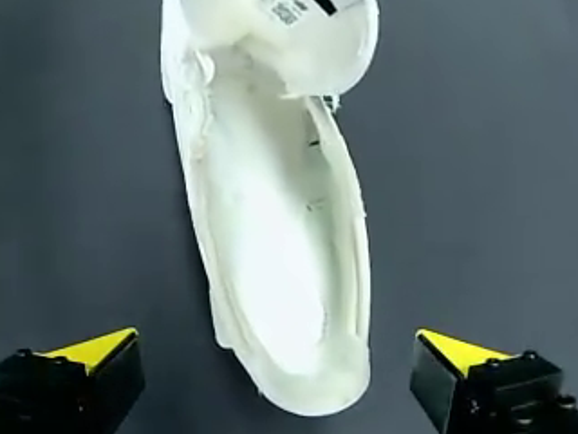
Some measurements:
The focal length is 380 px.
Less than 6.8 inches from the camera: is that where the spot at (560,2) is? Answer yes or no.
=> no
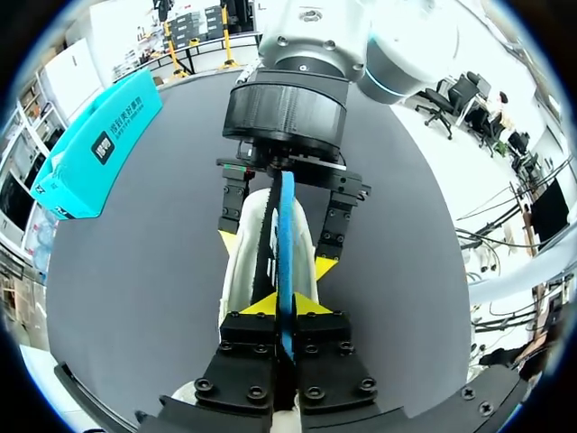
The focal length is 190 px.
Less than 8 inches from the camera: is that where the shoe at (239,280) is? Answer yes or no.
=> yes
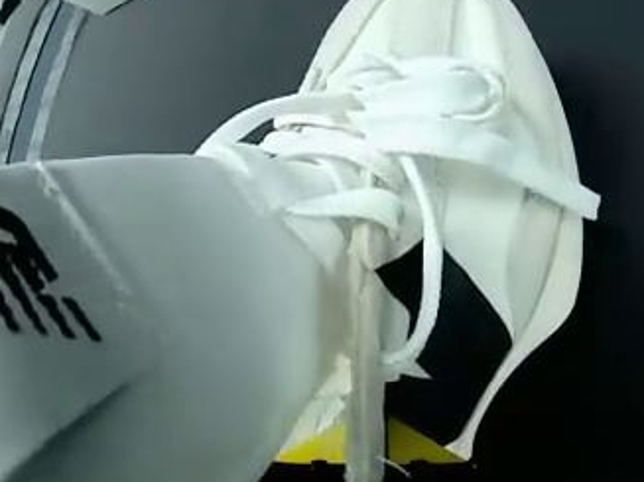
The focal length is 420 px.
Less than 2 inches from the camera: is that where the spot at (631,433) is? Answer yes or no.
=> no
